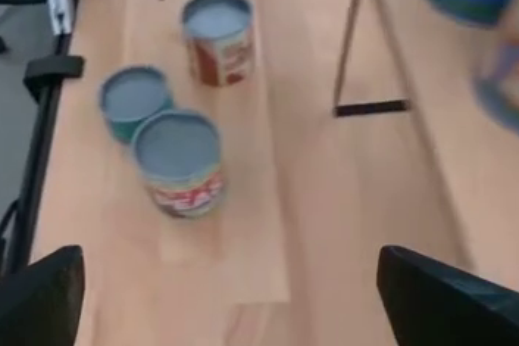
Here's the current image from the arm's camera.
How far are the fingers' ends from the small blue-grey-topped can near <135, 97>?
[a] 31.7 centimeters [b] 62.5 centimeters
[a]

